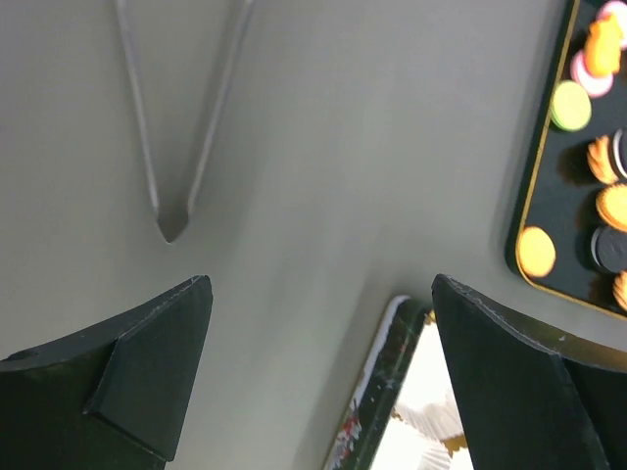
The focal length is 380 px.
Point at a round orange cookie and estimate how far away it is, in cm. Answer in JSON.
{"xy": [536, 255], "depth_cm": 33.3}
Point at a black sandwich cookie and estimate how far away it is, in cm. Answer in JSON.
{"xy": [608, 242], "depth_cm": 35.1}
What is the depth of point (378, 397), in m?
0.258
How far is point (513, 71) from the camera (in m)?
0.349
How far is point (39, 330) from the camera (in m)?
0.240
